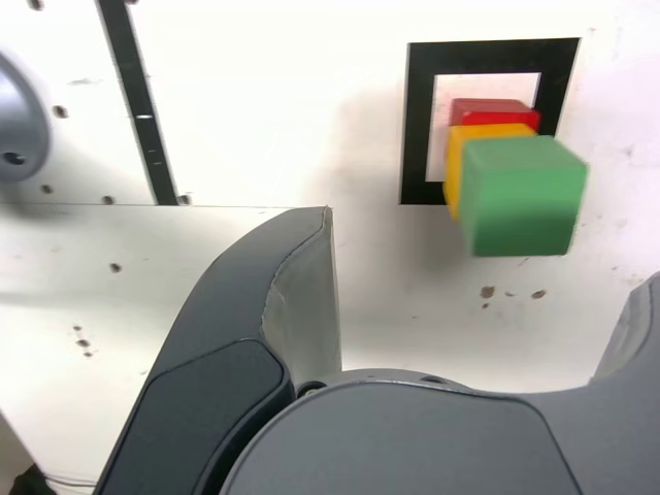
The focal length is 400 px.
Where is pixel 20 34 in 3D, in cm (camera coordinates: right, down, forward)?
(-20.0, -13.9, 26.0)

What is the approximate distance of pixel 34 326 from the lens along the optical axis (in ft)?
1.334

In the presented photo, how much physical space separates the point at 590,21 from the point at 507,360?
0.268m

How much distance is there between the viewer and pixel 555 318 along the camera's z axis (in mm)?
332

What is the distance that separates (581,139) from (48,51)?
353 millimetres

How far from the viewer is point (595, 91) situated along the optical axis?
0.793 ft

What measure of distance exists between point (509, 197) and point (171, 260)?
0.276 metres

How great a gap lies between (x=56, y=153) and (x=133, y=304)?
147 mm

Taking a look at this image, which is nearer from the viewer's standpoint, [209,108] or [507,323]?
[209,108]

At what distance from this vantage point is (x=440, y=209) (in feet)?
0.961

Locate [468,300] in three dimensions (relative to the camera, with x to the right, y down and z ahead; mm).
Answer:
(117, 43, 332)

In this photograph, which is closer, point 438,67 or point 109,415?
point 438,67

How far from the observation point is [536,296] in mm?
323

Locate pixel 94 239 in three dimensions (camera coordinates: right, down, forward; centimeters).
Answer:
(-19.8, -0.7, 34.0)

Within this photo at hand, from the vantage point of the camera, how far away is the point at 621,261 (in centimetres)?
30.0

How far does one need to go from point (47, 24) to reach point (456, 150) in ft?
0.873

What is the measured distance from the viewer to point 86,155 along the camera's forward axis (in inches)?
11.79

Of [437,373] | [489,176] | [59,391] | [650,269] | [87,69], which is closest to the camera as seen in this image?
[489,176]

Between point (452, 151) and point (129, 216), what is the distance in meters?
0.252

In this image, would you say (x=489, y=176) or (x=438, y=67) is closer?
(x=489, y=176)

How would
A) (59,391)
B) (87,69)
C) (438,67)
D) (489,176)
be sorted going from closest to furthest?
(489,176), (438,67), (87,69), (59,391)

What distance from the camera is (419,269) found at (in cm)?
32.2

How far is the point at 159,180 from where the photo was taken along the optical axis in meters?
0.304
